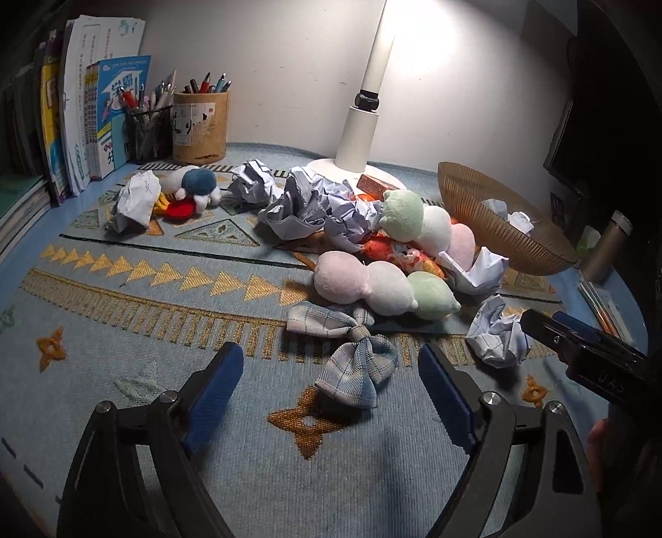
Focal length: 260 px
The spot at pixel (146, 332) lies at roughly 13.7 centimetres from the camera.
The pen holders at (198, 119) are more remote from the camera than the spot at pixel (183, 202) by 6.0 centimetres.
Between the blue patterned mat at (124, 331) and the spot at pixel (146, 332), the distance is 1.9 centimetres.
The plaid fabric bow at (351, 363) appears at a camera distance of 14.2 centimetres.
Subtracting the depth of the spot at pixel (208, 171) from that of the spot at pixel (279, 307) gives -5.3 centimetres.
